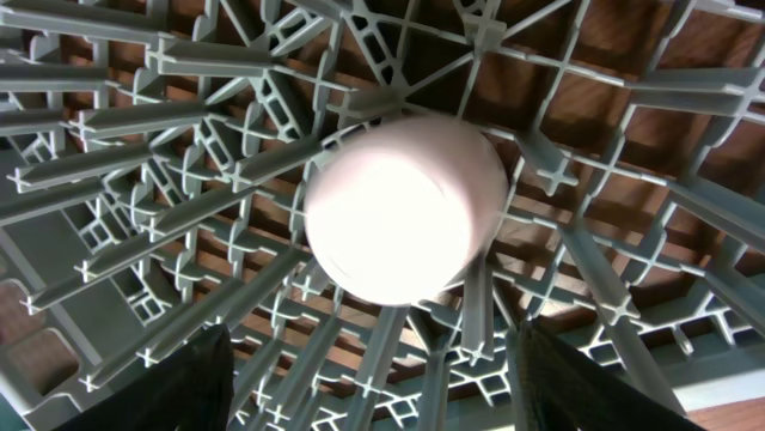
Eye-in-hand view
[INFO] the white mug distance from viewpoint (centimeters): 12.5
